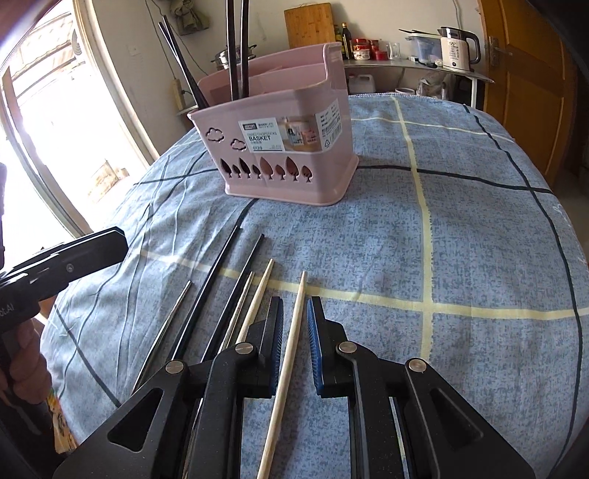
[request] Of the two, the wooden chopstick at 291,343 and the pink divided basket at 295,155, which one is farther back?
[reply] the pink divided basket
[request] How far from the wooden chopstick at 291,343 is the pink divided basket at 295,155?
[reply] 0.142 m
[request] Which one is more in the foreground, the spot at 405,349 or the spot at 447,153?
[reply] the spot at 405,349
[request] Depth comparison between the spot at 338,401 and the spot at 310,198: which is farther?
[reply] the spot at 310,198
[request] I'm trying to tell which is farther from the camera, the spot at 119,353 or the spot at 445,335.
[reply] the spot at 119,353
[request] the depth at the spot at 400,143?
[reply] 0.241 m
